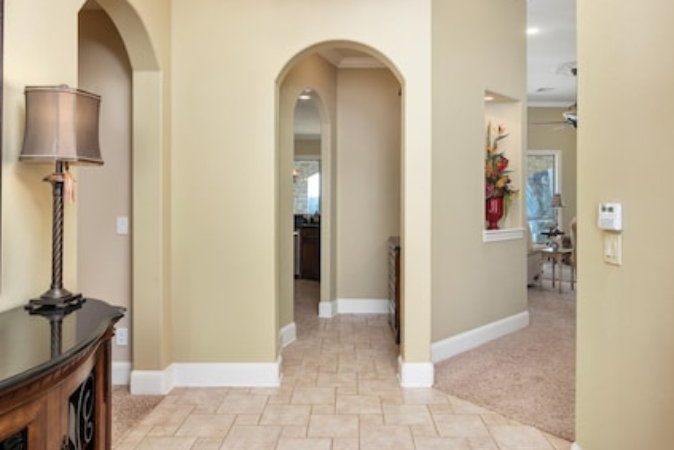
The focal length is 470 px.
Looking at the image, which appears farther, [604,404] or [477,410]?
[477,410]

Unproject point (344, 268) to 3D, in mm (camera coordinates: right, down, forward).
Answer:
(105, 520, 5672)

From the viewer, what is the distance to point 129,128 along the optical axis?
3.43 metres

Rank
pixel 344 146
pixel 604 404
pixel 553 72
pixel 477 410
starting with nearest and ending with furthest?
pixel 604 404
pixel 477 410
pixel 344 146
pixel 553 72

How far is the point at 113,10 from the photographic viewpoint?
2.83 m

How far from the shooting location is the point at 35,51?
6.33 feet

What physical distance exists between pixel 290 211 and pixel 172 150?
4.85ft

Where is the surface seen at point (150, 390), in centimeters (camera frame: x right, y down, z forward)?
(-128, 114, 335)

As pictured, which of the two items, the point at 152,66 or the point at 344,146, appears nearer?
the point at 152,66

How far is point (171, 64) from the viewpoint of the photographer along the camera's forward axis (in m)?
3.35

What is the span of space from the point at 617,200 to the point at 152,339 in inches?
117

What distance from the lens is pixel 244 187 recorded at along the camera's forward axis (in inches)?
134

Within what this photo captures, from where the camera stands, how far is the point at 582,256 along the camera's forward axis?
218 cm

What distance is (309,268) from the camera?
8.02 m

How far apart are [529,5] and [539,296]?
3.80 metres

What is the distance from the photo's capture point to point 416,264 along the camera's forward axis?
337 cm

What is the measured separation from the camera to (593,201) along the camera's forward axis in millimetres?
2069

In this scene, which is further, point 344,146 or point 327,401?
point 344,146

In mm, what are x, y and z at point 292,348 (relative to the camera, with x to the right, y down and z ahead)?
(-398, 1116, 4330)

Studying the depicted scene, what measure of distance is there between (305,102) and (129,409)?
5.88 m

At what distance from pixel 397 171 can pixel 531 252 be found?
2.51 metres

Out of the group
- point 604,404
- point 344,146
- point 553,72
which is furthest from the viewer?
point 553,72

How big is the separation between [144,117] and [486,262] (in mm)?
3158
